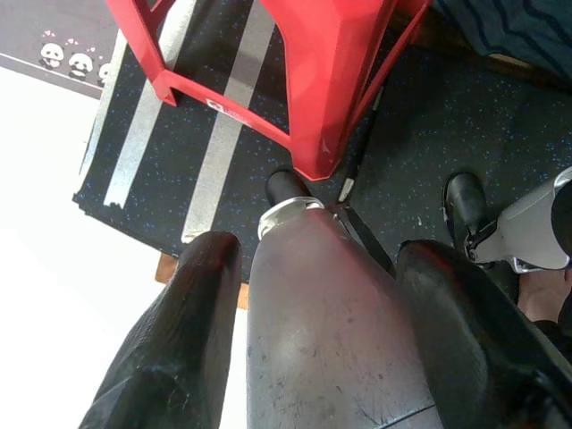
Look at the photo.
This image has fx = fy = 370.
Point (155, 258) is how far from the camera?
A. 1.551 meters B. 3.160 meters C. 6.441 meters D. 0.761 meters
D. 0.761 meters

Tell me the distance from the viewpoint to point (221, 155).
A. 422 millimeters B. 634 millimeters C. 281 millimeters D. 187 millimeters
B. 634 millimeters

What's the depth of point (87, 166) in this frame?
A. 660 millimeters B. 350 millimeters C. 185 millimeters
A. 660 millimeters

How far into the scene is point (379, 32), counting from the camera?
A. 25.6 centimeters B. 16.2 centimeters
A. 25.6 centimeters

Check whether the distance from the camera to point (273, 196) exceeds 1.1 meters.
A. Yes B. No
B. No

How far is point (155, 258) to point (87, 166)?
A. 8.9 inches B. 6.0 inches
A. 8.9 inches

